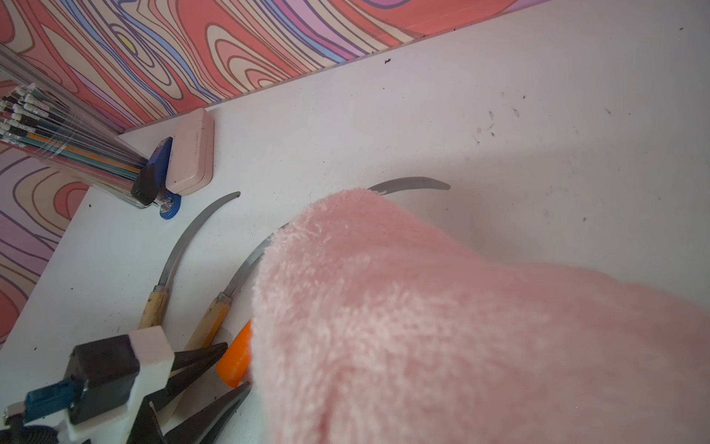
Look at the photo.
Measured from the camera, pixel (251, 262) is 321mm away.
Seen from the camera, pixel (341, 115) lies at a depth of 370mm.
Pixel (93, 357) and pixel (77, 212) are 602mm apart.
